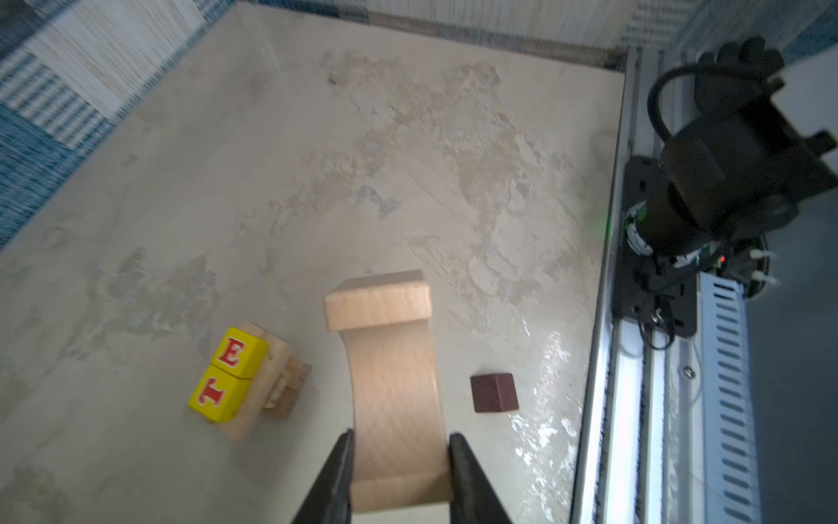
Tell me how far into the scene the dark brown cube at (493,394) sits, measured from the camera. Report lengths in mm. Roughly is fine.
262
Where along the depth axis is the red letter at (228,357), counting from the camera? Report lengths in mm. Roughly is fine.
230
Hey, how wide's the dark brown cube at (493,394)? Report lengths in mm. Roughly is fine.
40
